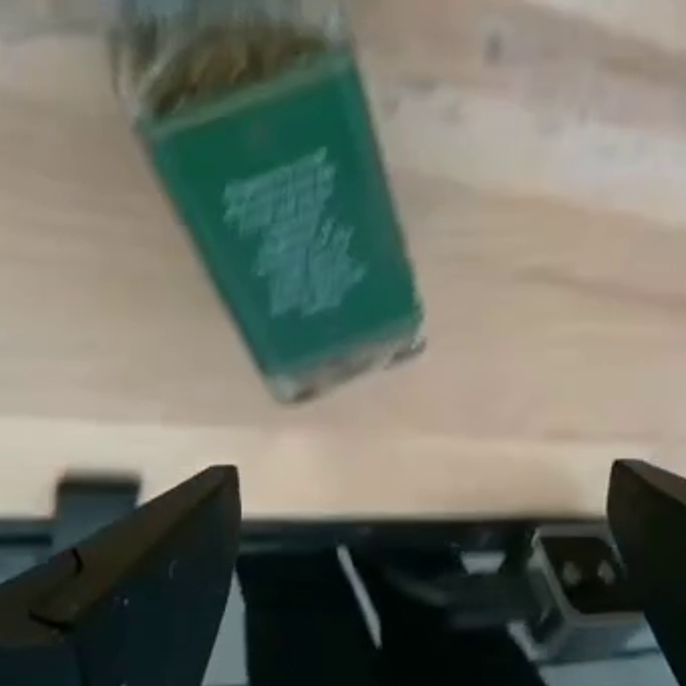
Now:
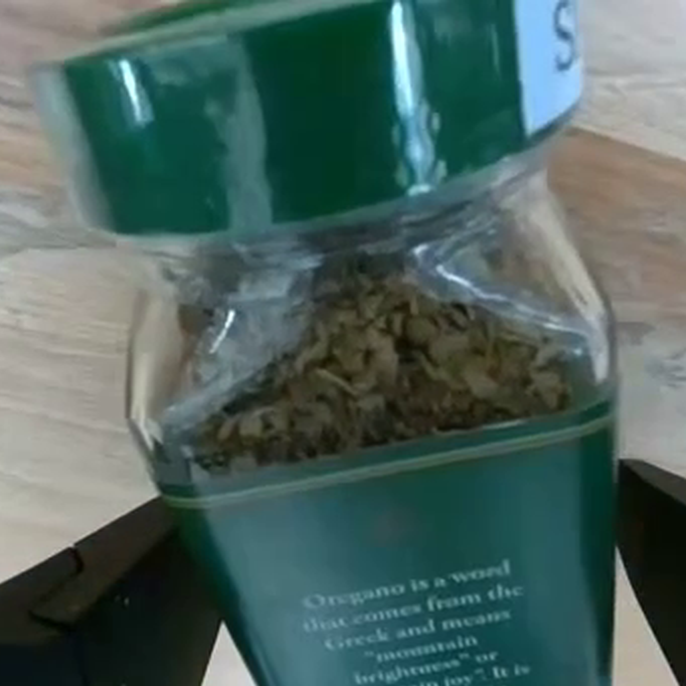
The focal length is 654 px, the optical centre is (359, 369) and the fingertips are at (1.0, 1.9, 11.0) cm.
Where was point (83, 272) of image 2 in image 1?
[77, 53]
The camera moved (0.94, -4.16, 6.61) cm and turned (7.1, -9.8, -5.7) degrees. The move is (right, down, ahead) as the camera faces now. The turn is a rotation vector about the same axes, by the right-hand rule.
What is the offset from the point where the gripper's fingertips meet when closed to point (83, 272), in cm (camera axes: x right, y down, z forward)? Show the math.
Match in image 1: (77, 53)
Lens distortion: small
Corrected for the turn = (77, 53) rotated by (-7.1, 9.8, 5.7) degrees = (237, 143)
Shift in x = 237 - 83 = 154 px
Pixels from centre = 237 - 359 = -122 px
Depth = (focal length · move right - pixels from centre · move ahead) / shift = (654 · 0.94 - (-122) · 6.61) / 154 = (614.76 - (-806.42)) / 154 = 1421.18 / 154 = 9.2 cm
Right of the camera = (x - centre x) · depth / focal length = (83 - 359) · 9.2 / 654 = -3.9 cm
Down from the camera = (y - centre y) · depth / focal length = (272 - 369) · 9.2 / 654 = -1.4 cm
Offset = (right, down, depth) - fingertips = (-3.9, -1.4, 9.2) - (1.0, 1.9, 11.0) = (-4.9, -3.3, -1.8) cm
Between the fingers? no
